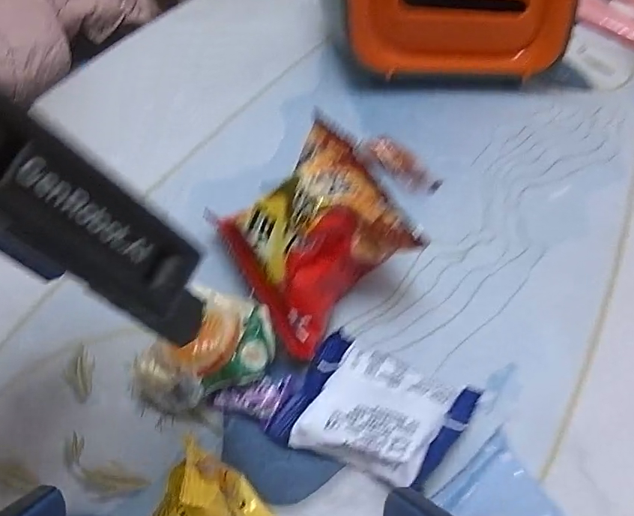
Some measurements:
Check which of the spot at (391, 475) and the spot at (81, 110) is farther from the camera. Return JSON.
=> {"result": "spot at (81, 110)"}
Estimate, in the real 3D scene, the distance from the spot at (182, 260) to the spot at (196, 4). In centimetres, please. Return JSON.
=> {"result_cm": 52.6}
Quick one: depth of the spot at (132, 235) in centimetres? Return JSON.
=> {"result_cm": 11.1}
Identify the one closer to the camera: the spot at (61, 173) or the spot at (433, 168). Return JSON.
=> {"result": "spot at (61, 173)"}
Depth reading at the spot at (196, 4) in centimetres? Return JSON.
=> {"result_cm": 55.7}
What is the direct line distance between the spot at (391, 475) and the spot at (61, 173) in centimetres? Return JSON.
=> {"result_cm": 19.5}
